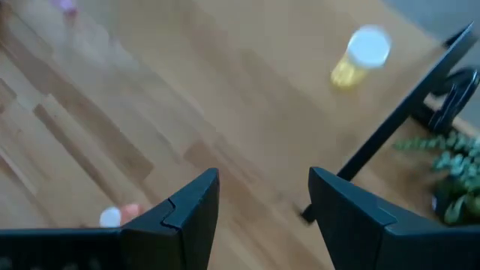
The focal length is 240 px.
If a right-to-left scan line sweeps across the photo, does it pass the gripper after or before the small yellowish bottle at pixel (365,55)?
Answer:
after
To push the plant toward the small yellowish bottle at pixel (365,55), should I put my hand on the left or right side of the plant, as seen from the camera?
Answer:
right
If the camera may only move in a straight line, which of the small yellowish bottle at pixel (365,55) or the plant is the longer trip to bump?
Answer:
the plant
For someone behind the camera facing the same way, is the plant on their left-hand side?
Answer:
no
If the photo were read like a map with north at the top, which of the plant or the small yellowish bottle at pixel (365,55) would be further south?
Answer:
the plant
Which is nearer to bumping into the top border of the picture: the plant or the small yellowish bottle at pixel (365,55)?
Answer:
the small yellowish bottle
